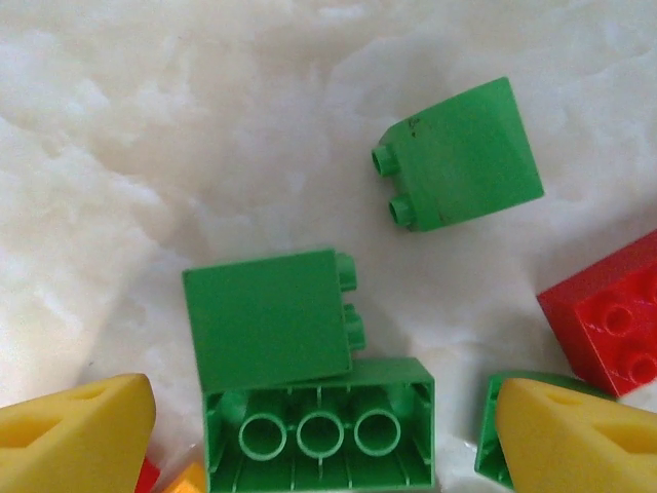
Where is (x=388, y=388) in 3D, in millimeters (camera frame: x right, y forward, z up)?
(20, 120, -41)

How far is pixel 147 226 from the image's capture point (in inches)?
5.07

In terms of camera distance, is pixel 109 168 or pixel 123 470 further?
pixel 109 168

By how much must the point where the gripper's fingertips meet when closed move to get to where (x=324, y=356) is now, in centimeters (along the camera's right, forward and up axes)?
(0.0, 0.7, 0.8)

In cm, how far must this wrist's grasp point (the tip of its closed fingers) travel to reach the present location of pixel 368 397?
2.7

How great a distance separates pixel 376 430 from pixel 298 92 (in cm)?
10.6

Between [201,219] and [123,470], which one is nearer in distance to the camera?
[123,470]

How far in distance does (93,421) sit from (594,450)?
0.084m

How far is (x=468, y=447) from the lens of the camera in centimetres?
13.6

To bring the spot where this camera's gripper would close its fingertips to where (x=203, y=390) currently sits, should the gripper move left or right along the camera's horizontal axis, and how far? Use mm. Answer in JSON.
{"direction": "left", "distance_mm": 30}

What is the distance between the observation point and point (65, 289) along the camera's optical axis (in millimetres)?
129

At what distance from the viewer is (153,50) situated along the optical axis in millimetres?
126

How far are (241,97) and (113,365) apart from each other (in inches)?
3.78

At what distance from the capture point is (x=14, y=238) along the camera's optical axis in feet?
0.419

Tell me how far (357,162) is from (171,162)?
0.059m

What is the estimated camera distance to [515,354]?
0.135 m

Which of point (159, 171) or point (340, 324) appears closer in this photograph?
point (340, 324)

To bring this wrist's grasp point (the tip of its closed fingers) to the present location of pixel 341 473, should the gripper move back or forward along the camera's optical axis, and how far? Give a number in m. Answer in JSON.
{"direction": "forward", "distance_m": 0.021}

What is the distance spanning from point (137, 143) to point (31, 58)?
42 millimetres

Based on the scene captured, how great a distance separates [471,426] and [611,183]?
94mm

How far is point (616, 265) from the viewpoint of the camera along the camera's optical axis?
0.124 m

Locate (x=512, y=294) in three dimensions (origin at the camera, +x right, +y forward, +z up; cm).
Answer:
(6.4, 13.4, -1.5)

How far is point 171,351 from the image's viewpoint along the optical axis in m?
0.131

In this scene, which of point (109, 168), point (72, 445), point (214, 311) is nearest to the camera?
point (72, 445)

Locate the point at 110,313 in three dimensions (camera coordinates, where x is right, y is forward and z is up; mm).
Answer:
(-68, 130, -21)

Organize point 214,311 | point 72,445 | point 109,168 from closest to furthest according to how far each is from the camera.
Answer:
point 72,445
point 214,311
point 109,168

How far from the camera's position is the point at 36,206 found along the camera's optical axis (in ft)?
0.418
